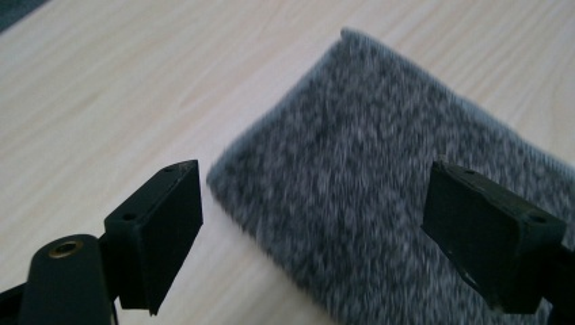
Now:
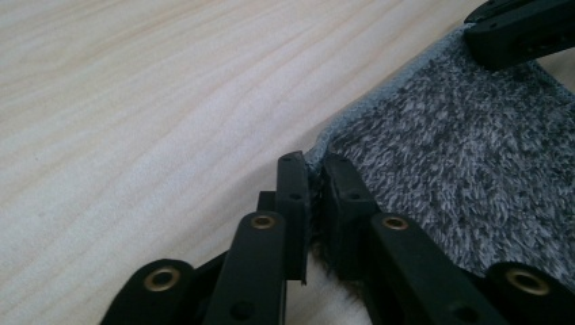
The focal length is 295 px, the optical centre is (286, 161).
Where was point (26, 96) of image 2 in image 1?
[87, 223]
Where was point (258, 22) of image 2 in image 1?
[230, 129]
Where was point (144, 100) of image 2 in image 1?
hidden
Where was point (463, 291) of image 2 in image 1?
on the gripper
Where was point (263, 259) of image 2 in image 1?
on the gripper
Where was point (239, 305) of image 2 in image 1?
on the gripper
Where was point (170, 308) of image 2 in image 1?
on the gripper
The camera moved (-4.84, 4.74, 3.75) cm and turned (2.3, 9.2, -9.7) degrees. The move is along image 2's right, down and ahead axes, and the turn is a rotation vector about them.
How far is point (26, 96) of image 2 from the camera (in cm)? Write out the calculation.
Same point in image 1: (87, 223)
Lens distortion: small
Corrected for the turn = (87, 223) rotated by (-2.3, -9.2, 9.7) degrees = (-3, 201)
Shift in y = 201 - 96 = 105 px
Pixels from centre = 201 - 161 = 40 px
Depth = (focal length * move down - pixels from centre * move ahead) / shift = (295 * 4.74 - 40 * 3.75) / 105 = (1398.3 - 150) / 105 = 1248.3 / 105 = 11.9 cm
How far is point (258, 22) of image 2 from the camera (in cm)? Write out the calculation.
Same point in image 1: (230, 129)
Lens distortion: small
Corrected for the turn = (230, 129) rotated by (-2.3, -9.2, 9.7) degrees = (185, 126)
Shift in y = 126 - 22 = 104 px
Pixels from centre = 126 - 161 = -35 px
Depth = (focal length * move down - pixels from centre * move ahead) / shift = (295 * 4.74 - (-35) * 3.75) / 104 = (1398.3 - (-131.25)) / 104 = 1529.55 / 104 = 14.7 cm
